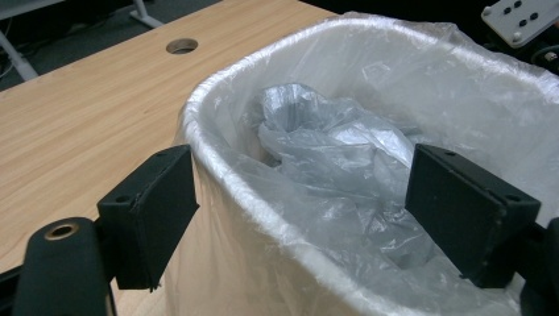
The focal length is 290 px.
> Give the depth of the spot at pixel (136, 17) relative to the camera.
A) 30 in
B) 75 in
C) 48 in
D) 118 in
B
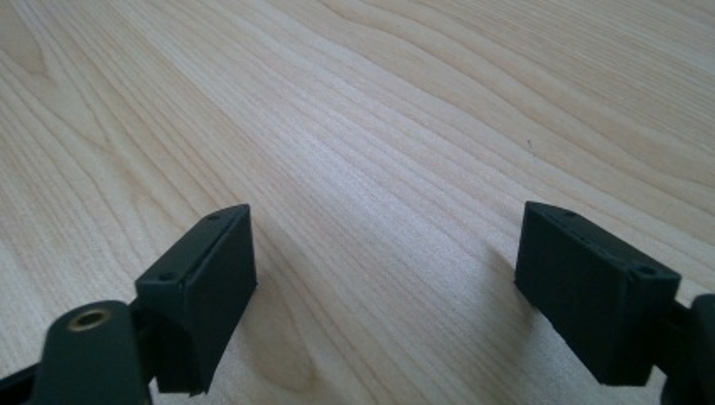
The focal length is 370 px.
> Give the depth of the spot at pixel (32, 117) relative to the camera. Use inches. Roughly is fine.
5 in
